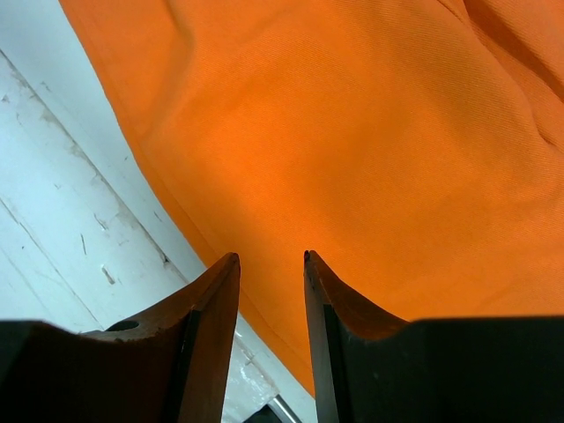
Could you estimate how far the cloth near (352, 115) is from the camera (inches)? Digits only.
9.7
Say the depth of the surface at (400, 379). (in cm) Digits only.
3.5
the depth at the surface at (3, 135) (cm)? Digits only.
32.1
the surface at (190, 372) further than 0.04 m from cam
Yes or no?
yes
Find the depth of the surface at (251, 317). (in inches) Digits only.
11.1
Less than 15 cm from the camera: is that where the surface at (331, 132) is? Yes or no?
no
